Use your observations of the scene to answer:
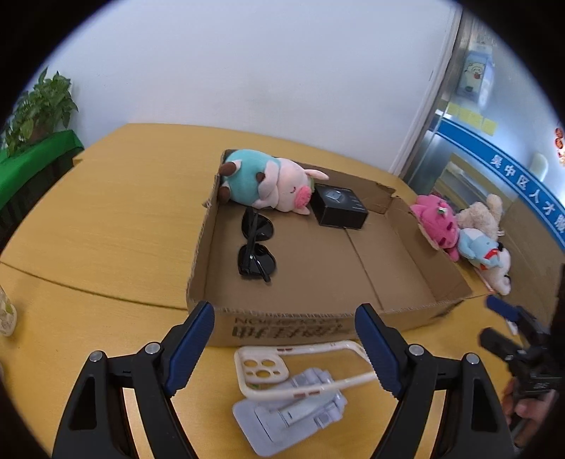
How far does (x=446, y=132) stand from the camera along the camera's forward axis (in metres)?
0.74

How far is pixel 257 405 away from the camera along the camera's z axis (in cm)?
15.8

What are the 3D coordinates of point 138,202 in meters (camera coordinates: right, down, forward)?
(-0.262, -0.074, 0.326)

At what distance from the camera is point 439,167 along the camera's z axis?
821 millimetres

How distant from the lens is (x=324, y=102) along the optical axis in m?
0.74

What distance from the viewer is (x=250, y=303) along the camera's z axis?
0.25 m

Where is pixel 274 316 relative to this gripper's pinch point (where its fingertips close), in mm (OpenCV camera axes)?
(-7, 21, 29)

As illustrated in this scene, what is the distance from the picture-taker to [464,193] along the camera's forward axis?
0.69m

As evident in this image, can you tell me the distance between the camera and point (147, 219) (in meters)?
0.30

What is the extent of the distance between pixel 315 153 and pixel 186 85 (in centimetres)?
58.5

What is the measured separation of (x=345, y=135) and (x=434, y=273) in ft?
2.37

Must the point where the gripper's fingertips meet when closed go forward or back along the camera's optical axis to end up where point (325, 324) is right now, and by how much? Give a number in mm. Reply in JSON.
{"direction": "forward", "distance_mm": 53}

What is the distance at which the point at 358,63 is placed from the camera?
0.61 meters

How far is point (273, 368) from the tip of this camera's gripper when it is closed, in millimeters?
110

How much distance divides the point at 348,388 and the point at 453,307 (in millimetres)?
223

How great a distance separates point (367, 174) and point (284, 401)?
0.83 m

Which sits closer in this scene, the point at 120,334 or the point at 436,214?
the point at 120,334

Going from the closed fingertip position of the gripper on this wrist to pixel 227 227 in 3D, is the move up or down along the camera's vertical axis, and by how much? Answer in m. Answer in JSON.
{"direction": "up", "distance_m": 0.060}

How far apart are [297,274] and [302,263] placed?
0.03 metres

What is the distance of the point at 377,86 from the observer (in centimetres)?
68.8

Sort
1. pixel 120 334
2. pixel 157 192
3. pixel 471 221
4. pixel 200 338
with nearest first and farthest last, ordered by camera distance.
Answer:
pixel 200 338 → pixel 120 334 → pixel 157 192 → pixel 471 221

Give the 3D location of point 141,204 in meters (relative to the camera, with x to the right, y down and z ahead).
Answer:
(-0.253, -0.069, 0.324)

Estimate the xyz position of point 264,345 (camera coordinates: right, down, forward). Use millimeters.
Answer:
(-21, 109, 214)

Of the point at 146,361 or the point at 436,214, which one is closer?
the point at 146,361

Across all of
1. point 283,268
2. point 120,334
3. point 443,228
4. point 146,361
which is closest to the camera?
point 146,361

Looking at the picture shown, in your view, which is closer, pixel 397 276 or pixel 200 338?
pixel 200 338

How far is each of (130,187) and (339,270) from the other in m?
0.43
